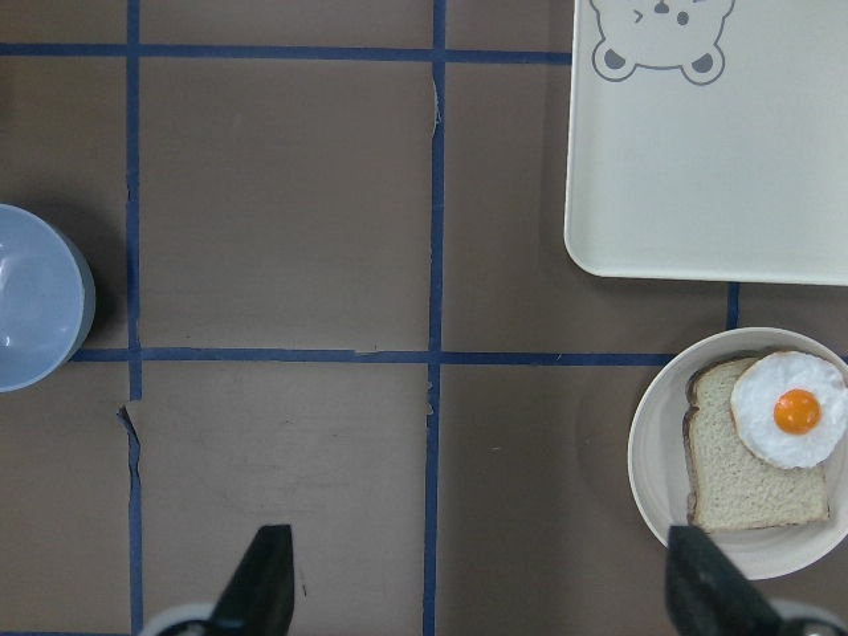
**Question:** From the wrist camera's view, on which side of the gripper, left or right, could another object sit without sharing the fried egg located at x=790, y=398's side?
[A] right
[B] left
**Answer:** [B] left

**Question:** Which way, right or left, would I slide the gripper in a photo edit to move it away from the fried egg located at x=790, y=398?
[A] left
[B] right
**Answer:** [A] left

